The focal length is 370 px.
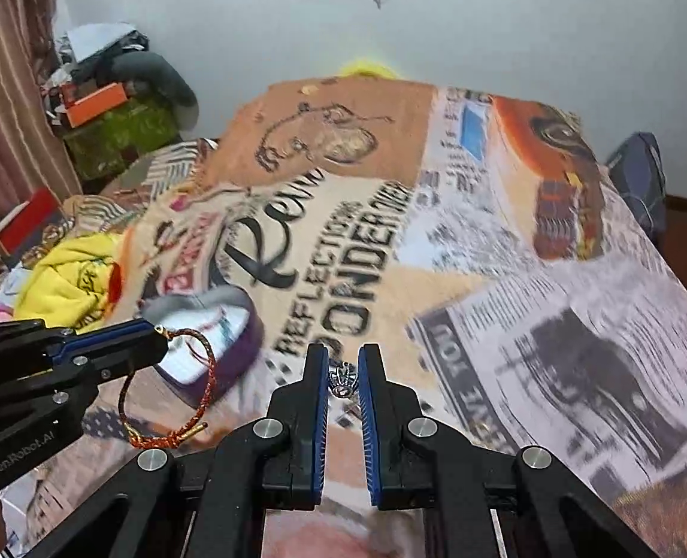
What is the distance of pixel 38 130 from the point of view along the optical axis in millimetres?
1250

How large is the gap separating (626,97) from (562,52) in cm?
33.9

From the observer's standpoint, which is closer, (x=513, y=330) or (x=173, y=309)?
(x=513, y=330)

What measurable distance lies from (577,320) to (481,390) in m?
0.11

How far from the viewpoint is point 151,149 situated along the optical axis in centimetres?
152.5

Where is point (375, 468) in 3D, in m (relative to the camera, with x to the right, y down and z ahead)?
(0.007, 0.040, 0.070)

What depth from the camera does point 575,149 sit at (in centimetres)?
55.8

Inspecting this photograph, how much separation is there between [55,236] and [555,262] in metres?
1.10

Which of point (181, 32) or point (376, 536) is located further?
point (181, 32)

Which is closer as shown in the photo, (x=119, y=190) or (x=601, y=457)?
(x=601, y=457)

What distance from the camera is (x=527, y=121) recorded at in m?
0.62

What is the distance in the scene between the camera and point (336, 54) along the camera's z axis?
1.31 meters

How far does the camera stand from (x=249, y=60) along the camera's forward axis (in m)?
1.40

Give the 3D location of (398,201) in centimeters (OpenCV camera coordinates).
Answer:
(7.0, -9.8, 46.0)

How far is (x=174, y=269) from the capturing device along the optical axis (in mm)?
368

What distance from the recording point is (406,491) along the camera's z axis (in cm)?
6.4

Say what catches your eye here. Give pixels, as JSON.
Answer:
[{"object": "small silver charm", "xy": [344, 383]}]

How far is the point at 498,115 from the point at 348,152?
320 mm
